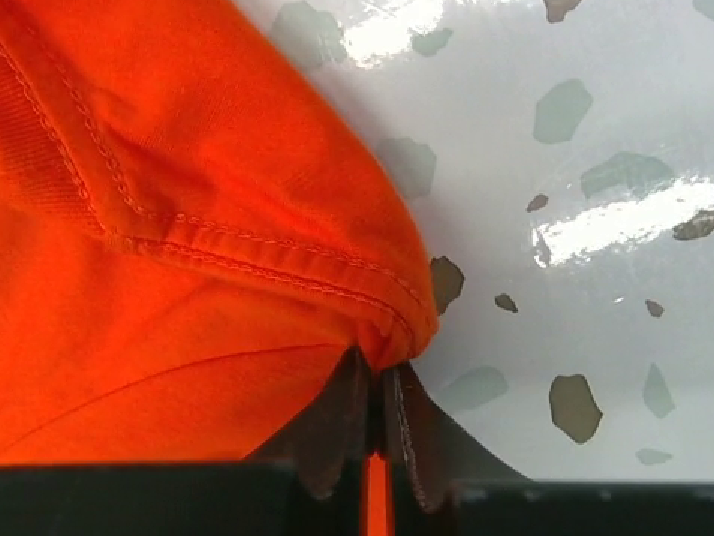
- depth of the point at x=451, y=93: 0.129 metres
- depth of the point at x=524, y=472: 0.156 metres
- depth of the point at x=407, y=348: 0.141 metres
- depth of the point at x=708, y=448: 0.144 metres
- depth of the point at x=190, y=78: 0.132 metres
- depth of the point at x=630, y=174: 0.128 metres
